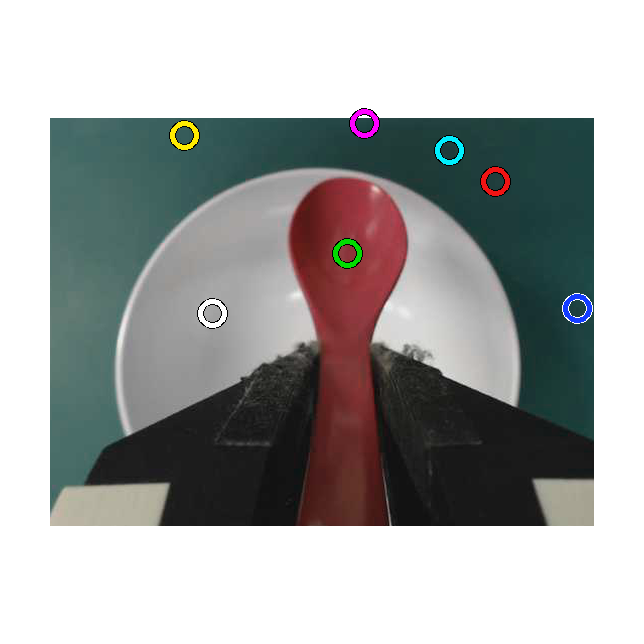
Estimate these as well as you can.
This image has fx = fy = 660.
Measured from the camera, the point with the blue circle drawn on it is 12 inches away.
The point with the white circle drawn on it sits 11 inches from the camera.
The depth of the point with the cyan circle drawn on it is 13 inches.
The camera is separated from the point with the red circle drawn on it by 13 inches.
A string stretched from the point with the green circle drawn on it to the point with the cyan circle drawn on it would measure 7 inches.
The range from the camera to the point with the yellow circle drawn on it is 13 inches.
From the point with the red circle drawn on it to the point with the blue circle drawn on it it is 3 inches.
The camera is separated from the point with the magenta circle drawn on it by 13 inches.
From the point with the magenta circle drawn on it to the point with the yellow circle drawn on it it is 4 inches.
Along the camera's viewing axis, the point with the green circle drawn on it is 7 inches out.
